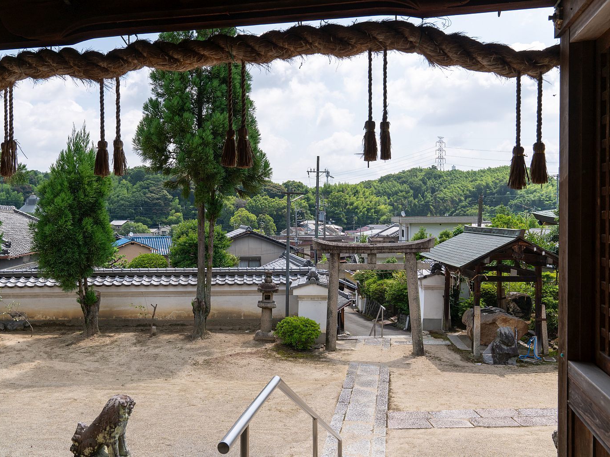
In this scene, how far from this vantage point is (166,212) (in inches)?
1886

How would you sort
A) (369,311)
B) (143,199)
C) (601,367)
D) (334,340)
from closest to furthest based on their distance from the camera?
(601,367) → (334,340) → (369,311) → (143,199)

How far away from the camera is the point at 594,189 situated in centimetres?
213

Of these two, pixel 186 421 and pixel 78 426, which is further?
pixel 186 421

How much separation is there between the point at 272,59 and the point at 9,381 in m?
6.86

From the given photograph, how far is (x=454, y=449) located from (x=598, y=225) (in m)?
3.20

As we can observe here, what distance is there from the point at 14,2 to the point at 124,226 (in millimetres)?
45162

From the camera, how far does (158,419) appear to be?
17.7 ft

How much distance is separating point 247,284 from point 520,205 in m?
46.3

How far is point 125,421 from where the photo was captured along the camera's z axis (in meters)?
3.91

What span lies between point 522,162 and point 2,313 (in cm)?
1091

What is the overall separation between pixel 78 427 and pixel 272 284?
5870mm

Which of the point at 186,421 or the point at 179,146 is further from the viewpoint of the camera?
the point at 179,146

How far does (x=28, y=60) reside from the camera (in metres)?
2.67

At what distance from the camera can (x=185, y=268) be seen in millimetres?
11422

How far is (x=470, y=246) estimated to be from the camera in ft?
35.3

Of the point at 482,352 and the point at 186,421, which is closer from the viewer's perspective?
the point at 186,421

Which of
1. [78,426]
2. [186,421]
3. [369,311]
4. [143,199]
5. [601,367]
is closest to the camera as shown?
[601,367]

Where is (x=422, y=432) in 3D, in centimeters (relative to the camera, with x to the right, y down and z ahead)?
(126, 219, 499)

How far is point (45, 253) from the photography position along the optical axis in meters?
9.07

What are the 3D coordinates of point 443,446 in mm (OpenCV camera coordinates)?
(1357, 2130, 4546)

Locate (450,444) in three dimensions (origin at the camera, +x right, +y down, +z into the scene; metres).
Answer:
(1.44, 2.14, 4.59)

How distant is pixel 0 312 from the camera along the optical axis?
9928mm
